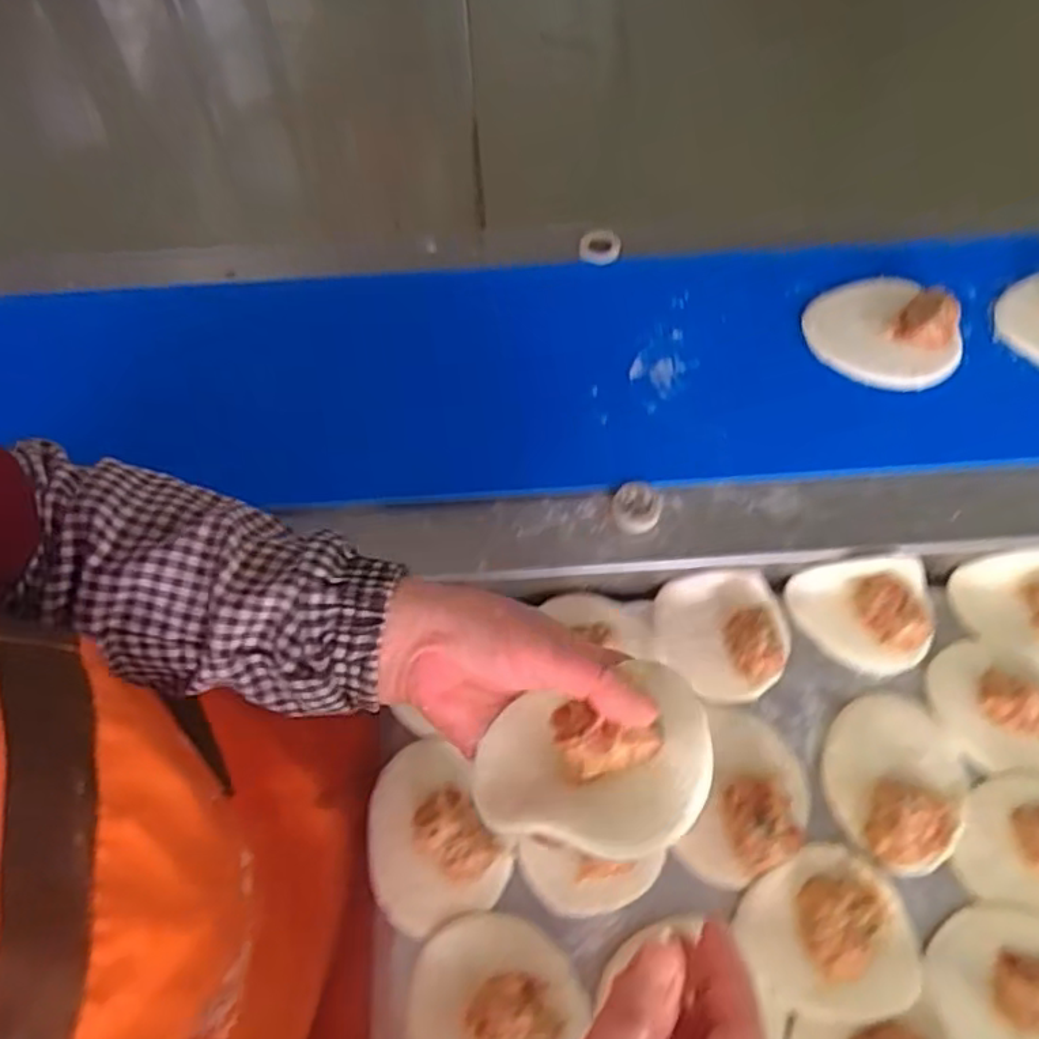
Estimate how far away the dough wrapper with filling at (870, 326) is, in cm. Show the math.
Edge pixels: (802, 334), (961, 334)
True size ≈ 11.1 cm
Size in pixels = 961 − 802 = 159 px
Focal length ≈ 780 px
Distance from the camera = focal length × true size ÷ size in pixels = 780 × 11.1 ÷ 159 = 54.5 cm
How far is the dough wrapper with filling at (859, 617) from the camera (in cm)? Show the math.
Edge pixels: (788, 614), (934, 615)
True size ≈ 9.3 cm
Size in pixels = √((934 − 788)² + (615 − 614)²) = 146 px
Distance from the camera = focal length × true size ÷ size in pixels = 780 × 9.3 ÷ 146 = 49.7 cm
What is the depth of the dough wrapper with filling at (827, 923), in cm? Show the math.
Edge pixels: (734, 934), (916, 935)
True size ≈ 9.5 cm
Size in pixels = √((916 − 734)² + (935 − 934)²) = 182 px
Distance from the camera = focal length × true size ÷ size in pixels = 780 × 9.5 ÷ 182 = 40.7 cm
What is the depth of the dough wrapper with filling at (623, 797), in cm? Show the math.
Edge pixels: (472, 760), (713, 760)
True size ≈ 10.1 cm
Size in pixels = 713 − 472 = 241 px
Distance from the camera = focal length × true size ÷ size in pixels = 780 × 10.1 ÷ 241 = 32.7 cm
